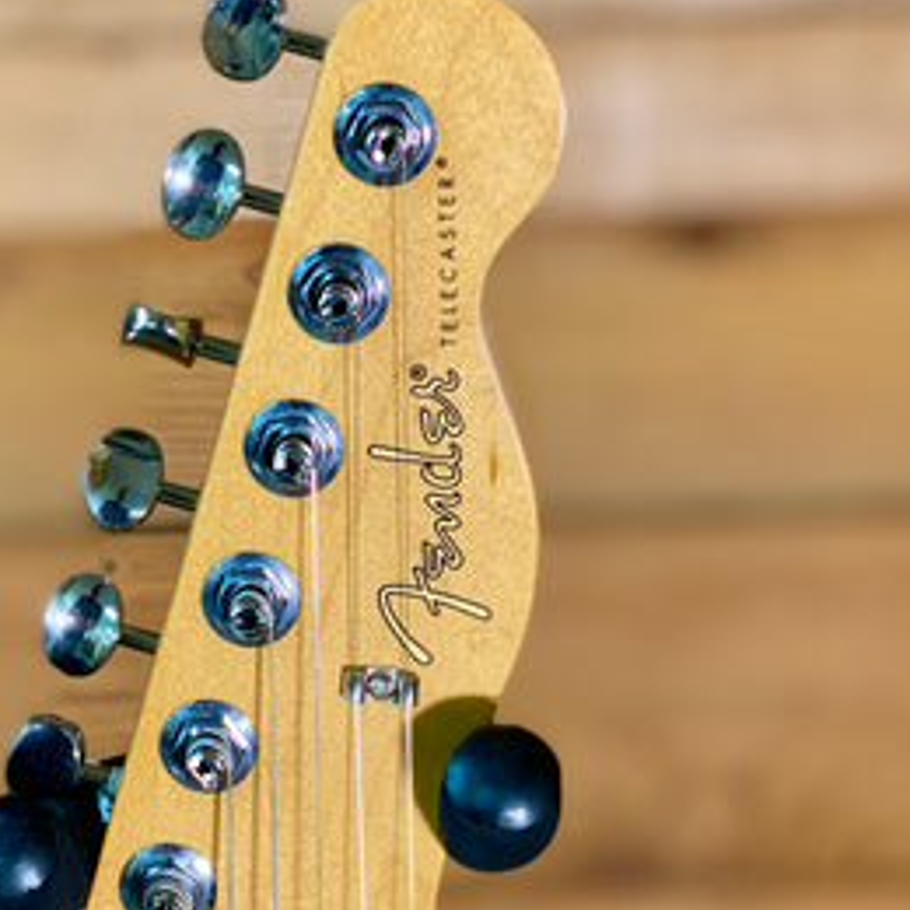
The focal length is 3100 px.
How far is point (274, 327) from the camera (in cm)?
49.3
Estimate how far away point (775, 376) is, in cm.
64.9
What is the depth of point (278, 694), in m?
0.501
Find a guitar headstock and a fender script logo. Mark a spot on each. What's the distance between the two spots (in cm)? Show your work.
Guitar headstock: at (323, 572), depth ≈ 49.9 cm
Fender script logo: at (439, 509), depth ≈ 49.7 cm
Offset in the image plane ≈ 2.1 cm
Depth offset = 49.9 - 49.7 = 0.2 cm
Total distance = sqrt(offset in the image plane^2 + depth offset^2) = sqrt(2.1^2 + 0.2^2) = 2.1 cm
